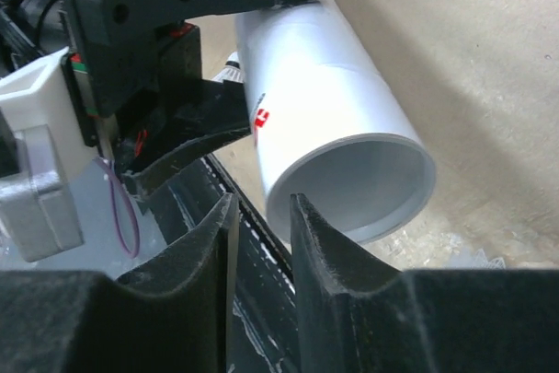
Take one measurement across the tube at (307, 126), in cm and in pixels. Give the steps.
Real size ~ 5.8 cm
Endpoints: (254, 136), (402, 110)
Size in the image = sqrt((402 - 254)**2 + (136 - 110)**2) = 150 px
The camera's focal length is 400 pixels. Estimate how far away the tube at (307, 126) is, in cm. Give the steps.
Distance = focal length * real size / size in the image = 400 * 5.8 / 150 = 15.5 cm
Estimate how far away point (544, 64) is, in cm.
23.4
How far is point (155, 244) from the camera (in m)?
0.488
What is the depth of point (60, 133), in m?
0.174
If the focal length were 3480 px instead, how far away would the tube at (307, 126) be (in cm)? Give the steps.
Distance = focal length * real size / size in the image = 3480 * 5.8 / 150 = 134.6 cm
